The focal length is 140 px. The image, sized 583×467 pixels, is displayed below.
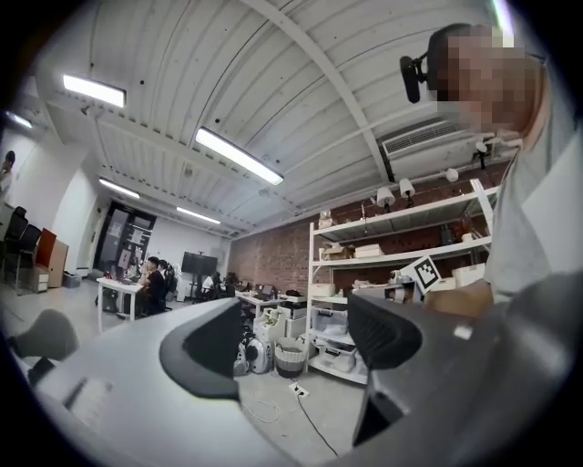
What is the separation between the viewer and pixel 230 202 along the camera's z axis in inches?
127.84

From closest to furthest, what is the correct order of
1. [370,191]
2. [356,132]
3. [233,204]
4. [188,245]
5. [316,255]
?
[356,132] → [370,191] → [316,255] → [233,204] → [188,245]

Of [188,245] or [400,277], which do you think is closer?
[400,277]

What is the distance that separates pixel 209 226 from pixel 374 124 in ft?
17.554

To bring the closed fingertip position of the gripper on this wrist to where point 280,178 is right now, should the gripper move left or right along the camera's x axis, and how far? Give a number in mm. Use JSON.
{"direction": "left", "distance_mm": 203}

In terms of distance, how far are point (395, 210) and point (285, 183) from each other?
1.951 m

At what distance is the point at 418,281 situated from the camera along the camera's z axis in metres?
0.213

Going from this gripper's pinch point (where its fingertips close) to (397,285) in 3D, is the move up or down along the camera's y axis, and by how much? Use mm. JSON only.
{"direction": "down", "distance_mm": 60}

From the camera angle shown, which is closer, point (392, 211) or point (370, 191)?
point (392, 211)

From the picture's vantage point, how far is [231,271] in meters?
4.720

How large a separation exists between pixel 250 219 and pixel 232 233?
5.419 ft

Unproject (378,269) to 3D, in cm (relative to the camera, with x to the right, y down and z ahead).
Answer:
(117.6, 54.4, 171.2)

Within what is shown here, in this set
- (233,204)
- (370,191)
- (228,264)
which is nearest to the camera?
(370,191)

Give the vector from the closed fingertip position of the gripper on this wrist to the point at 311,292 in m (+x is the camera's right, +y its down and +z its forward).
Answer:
(0.212, 0.712, 1.503)

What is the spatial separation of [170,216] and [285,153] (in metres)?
4.536

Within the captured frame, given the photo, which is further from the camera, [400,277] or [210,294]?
[210,294]

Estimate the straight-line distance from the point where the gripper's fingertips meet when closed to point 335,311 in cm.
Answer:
151.8

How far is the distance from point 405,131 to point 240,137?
85.00 inches

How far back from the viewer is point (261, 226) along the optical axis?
4.306 m

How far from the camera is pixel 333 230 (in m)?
1.715

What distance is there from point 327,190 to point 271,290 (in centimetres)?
233.6

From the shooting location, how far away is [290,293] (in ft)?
7.188

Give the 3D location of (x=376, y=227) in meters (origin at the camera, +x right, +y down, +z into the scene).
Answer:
(1.027, -0.038, 1.568)

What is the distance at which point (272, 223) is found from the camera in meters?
3.725

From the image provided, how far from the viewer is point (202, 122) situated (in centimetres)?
131.3

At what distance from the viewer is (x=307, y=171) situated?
7.213ft

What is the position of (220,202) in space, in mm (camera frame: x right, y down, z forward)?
(-1908, -721, 3303)
